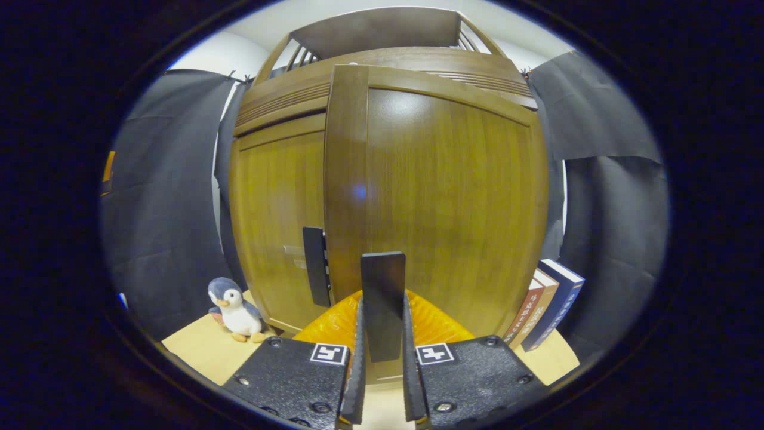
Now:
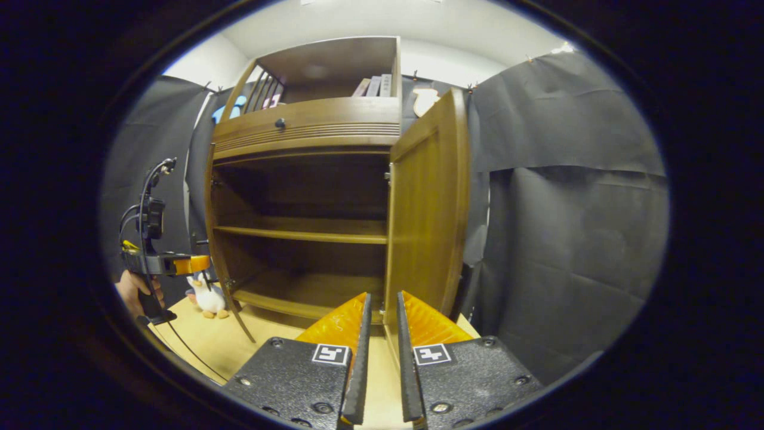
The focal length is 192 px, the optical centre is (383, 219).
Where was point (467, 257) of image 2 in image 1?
[543, 256]
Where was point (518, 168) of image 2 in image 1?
[601, 157]
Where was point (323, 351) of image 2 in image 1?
on the gripper
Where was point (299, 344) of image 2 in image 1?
on the gripper
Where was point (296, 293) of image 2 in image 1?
hidden
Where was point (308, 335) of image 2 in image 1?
on the gripper
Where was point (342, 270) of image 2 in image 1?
hidden
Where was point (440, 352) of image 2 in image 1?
on the gripper
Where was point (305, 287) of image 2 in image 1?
hidden
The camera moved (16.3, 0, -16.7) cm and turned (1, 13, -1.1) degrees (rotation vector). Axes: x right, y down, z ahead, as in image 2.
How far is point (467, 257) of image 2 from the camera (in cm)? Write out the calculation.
In image 1: (543, 256)
Lens distortion: too large to triangulate
Estimated depth ≈ 112.6 cm
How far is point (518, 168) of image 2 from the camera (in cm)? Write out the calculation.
In image 1: (601, 157)
Lens distortion: too large to triangulate
Estimated depth ≈ 66.8 cm
